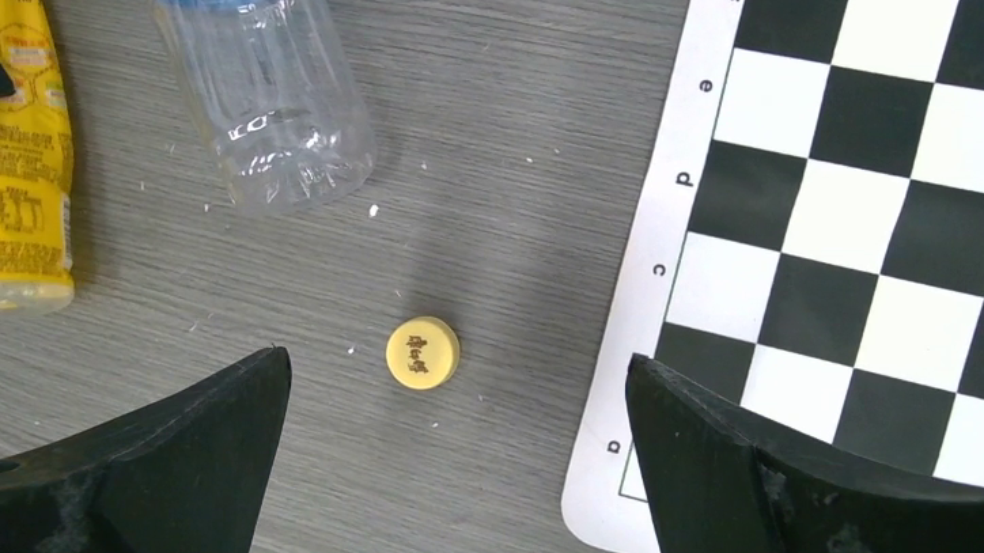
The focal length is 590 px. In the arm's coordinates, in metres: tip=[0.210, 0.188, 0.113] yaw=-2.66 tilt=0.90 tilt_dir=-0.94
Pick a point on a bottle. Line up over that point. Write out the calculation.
Bottle: at (264, 76)
Spot straight below the gripper: (504, 343)
Offset right in the image ≈ -0.074 m
Offset up in the image ≈ 0.094 m
Image right, in the arm's axes = (cos(yaw), sin(yaw)) = (cos(-2.66), sin(-2.66)) = (-0.886, -0.463)
Image up, in the arm's axes = (-sin(yaw), cos(yaw)) = (0.463, -0.886)
Move = offset right × image right + offset up × image up = -0.074 × (-0.886, -0.463) + 0.094 × (0.463, -0.886) = (0.109, -0.049) m
Target = tip + move = (0.210, 0.188) + (0.109, -0.049) = (0.319, 0.139) m
Distance to move = √(0.109² + (-0.049)²) = 0.120 m
Already lined up (within 0.02 m)? 0.120 ≥ 0.02, so no
